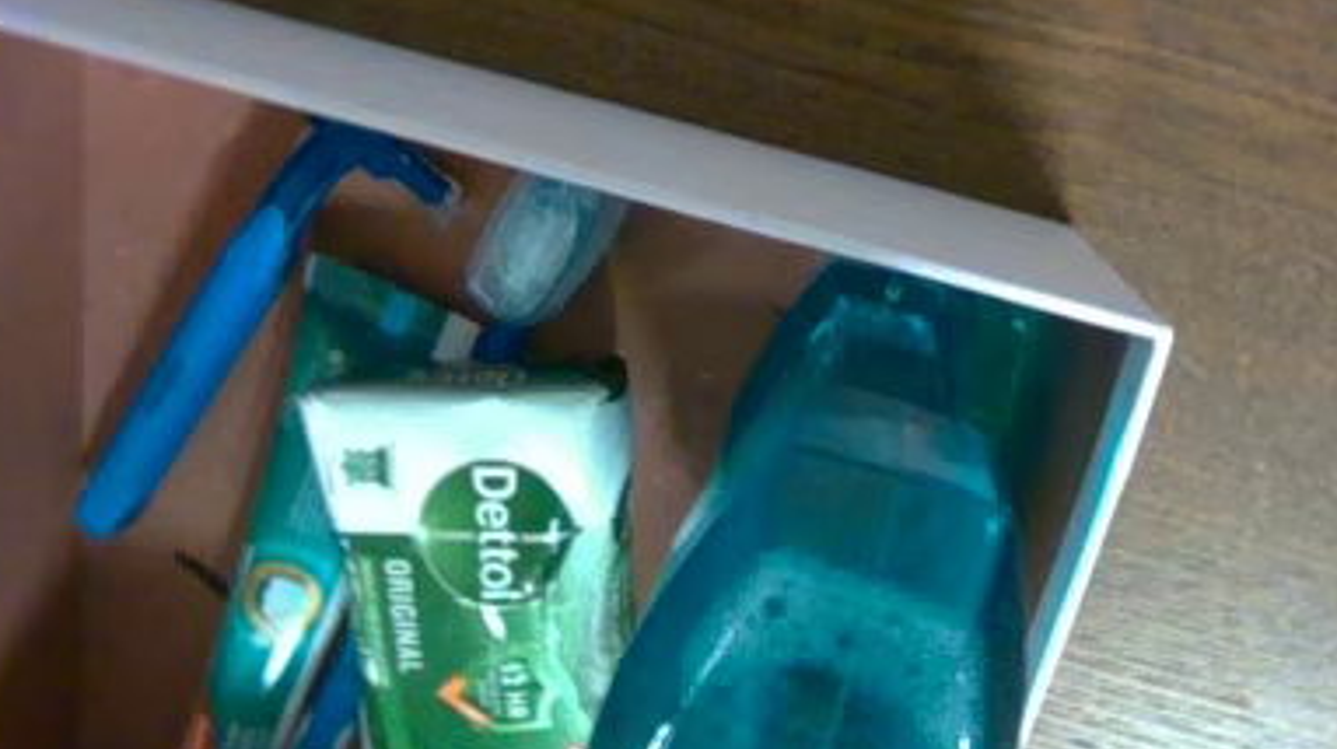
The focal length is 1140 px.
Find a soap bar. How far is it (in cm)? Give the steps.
Pixel: (474, 456)
Edges: (352, 584), (629, 571)
Span in the image = √((629 − 352)² + (584 − 571)²) = 277 px
Actual span ≈ 5.0 cm
Depth = focal length × actual span / span in the image = 1140 × 5.0 / 277 = 20.6 cm
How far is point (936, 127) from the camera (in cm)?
20.4
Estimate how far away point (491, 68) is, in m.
0.209
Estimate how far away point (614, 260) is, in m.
0.218
